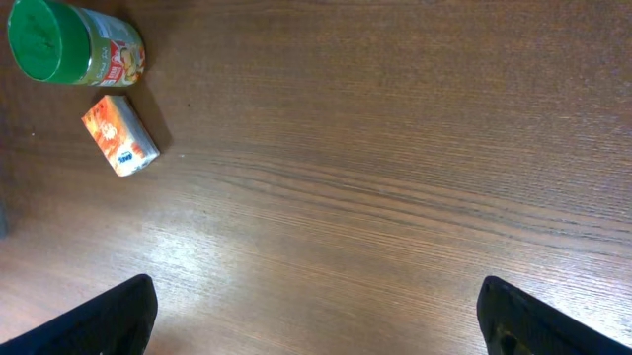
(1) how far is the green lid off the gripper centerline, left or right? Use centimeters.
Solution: 21.4 cm left, more or less.
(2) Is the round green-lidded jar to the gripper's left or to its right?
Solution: Left, I think.
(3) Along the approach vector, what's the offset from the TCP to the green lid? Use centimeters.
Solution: 20.5 cm from the fingertips.
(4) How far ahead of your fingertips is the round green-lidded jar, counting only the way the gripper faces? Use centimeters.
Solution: 20.7 cm forward.
